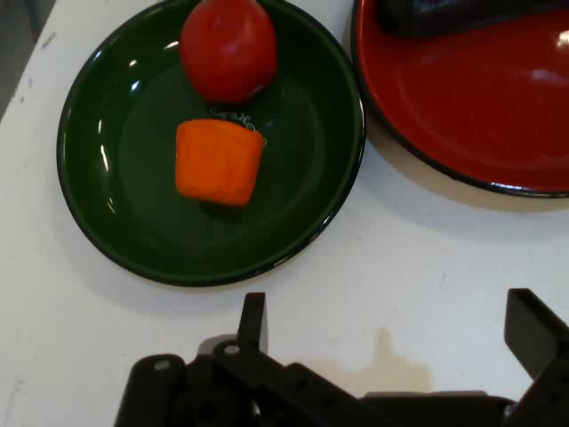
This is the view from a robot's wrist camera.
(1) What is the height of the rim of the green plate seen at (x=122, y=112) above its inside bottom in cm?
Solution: 3.1
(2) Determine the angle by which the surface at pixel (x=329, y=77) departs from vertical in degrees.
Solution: 39
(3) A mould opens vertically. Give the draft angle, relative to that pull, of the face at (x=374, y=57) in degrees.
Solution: 37
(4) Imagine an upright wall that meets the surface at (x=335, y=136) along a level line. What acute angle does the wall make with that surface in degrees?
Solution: 44
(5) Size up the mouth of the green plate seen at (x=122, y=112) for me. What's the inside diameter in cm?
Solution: 21.5
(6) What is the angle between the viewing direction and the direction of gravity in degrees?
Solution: 17
